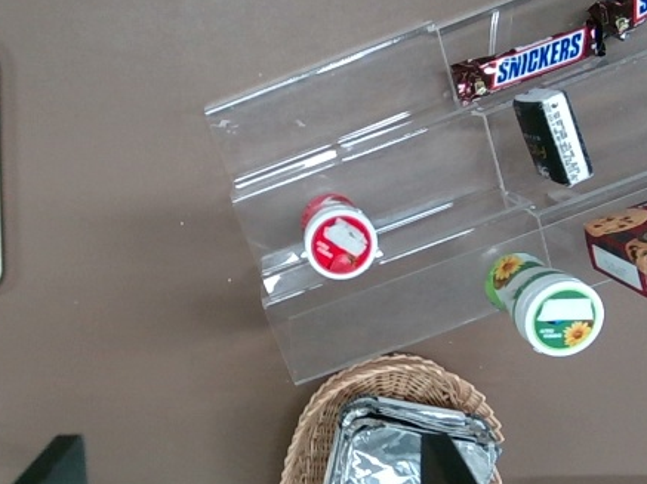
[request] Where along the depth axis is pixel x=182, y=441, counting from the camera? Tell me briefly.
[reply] Pixel x=182, y=441 has a depth from the camera of 64.5 centimeters.
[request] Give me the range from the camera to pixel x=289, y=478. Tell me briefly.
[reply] Looking through the camera, pixel x=289, y=478 is about 61.1 centimeters away.
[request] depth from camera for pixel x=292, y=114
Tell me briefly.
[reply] Seen from the camera, pixel x=292, y=114 lies at a depth of 56.0 centimeters.
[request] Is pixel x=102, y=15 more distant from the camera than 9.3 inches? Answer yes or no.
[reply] Yes.
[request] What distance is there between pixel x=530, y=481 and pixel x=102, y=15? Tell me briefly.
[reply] The distance separating pixel x=530, y=481 and pixel x=102, y=15 is roughly 66.7 centimeters.
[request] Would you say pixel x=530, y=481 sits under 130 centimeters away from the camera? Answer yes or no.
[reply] Yes.
